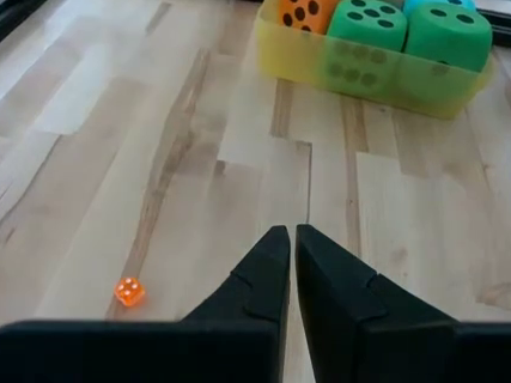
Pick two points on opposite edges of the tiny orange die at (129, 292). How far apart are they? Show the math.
True size: about 1.9 cm
Opposite edges: (114, 292), (144, 292)
Apparent size = 144 - 114 = 30 px
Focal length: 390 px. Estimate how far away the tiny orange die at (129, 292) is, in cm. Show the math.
Distance from the camera = focal length * true size / apparent size = 390 * 1.9 / 30 = 24.7 cm
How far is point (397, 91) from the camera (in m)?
0.425
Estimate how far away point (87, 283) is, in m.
0.267
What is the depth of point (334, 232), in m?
0.319
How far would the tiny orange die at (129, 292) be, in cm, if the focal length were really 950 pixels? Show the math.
Distance from the camera = focal length * true size / apparent size = 950 * 1.9 / 30 = 60.2 cm
